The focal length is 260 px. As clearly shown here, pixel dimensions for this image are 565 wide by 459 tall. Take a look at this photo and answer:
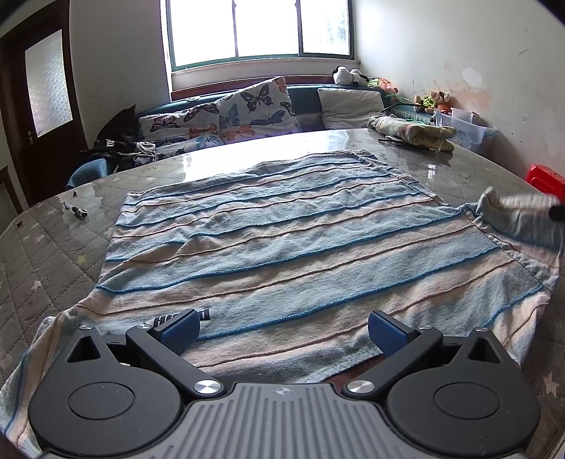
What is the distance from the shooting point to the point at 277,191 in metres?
0.34

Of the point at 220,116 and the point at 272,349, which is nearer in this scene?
the point at 272,349

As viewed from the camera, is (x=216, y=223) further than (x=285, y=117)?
No

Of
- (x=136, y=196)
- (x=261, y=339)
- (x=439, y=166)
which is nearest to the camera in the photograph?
(x=261, y=339)

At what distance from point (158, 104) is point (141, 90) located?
0.637ft

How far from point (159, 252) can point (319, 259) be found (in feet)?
0.51

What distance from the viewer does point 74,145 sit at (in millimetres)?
1508

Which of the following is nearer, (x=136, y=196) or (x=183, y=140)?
(x=136, y=196)

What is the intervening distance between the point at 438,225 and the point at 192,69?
2.64 metres

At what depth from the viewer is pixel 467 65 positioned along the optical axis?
48.73 inches

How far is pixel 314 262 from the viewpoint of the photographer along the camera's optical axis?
0.738 feet

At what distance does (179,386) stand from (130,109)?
2004 millimetres

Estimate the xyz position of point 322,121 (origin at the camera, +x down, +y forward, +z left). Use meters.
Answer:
(-1.017, 1.932, -0.303)

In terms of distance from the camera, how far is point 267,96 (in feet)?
5.52

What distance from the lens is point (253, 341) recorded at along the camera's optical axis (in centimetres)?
16.1

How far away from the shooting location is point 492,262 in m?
0.20

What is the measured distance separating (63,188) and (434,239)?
2.57m

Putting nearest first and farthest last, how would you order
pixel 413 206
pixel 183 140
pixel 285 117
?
pixel 413 206 → pixel 183 140 → pixel 285 117

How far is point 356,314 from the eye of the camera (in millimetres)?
174

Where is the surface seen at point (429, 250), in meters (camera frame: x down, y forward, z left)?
(0.002, 0.222, -0.136)

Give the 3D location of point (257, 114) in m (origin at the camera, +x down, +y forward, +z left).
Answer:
(-0.957, 1.703, 0.201)

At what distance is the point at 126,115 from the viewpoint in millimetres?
1427

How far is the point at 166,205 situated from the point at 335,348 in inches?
11.29
